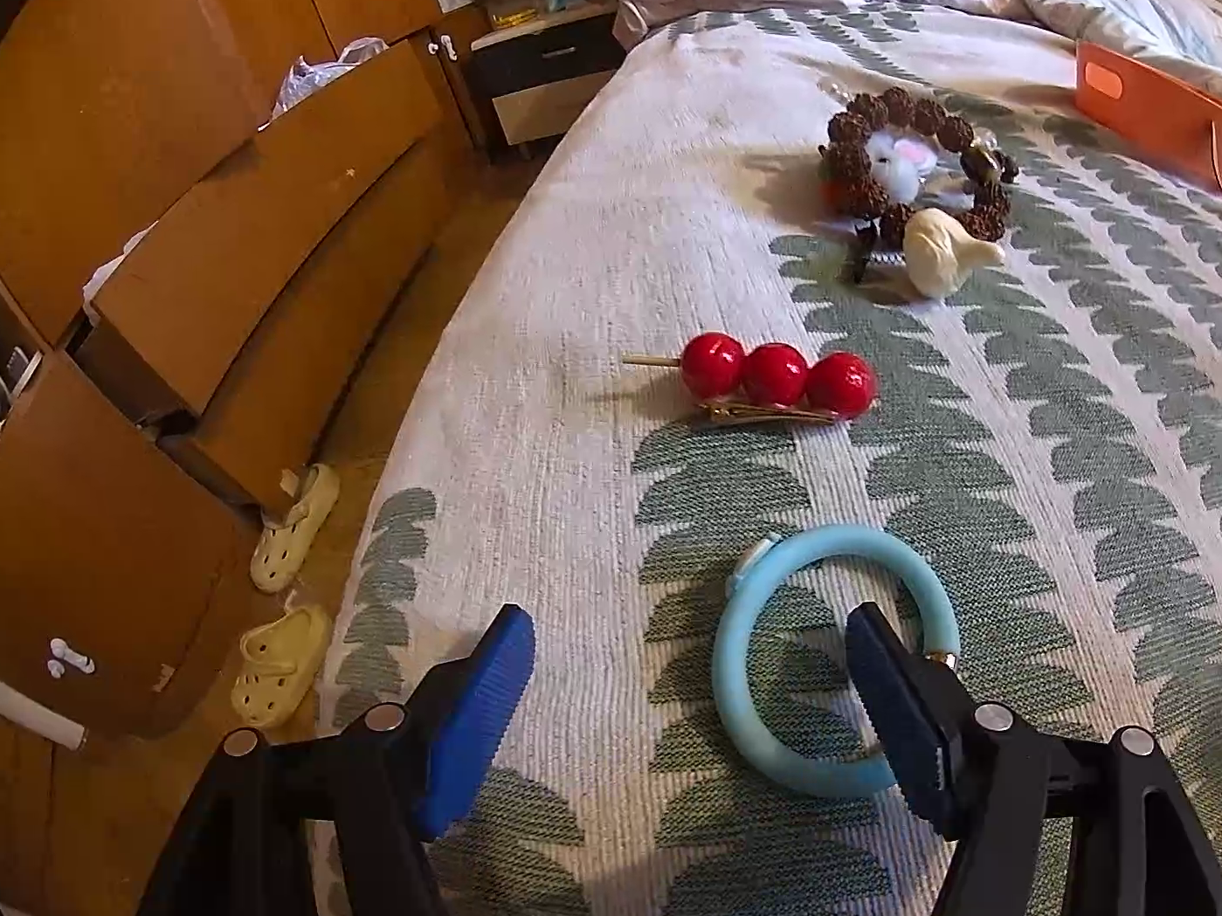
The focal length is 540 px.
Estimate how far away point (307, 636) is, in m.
0.601
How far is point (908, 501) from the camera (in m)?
0.134
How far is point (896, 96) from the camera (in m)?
0.191
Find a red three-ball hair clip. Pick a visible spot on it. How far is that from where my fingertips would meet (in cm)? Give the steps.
Where the fingertips would meet: at (679, 612), depth ≈ 13.1 cm
Red three-ball hair clip: at (778, 380), depth ≈ 14.1 cm
Ahead = object depth - fingertip depth = 14.1 - 13.1 = 1.0 cm
Right of the fingertips ≈ 2.6 cm
Down from the fingertips ≈ -5.9 cm
Total distance = √(ahead² + right² + down²) = √(1.0² + 2.6² + (-5.9)²) = 6.5 cm
